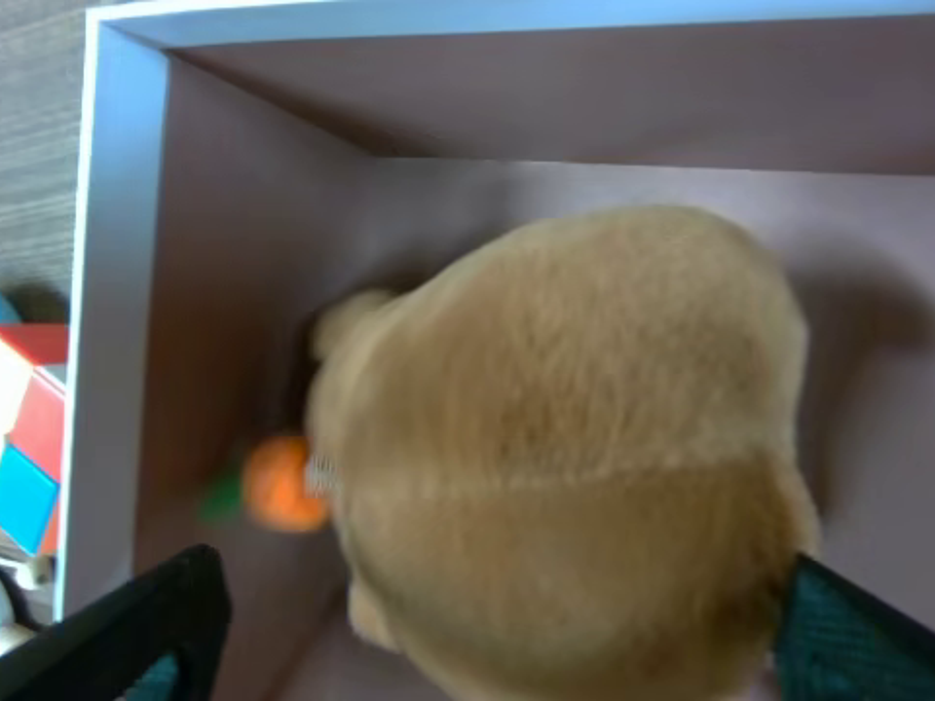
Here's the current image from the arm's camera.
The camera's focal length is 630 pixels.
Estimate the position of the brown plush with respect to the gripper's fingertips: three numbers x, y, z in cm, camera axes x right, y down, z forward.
[0.9, -2.8, -0.5]
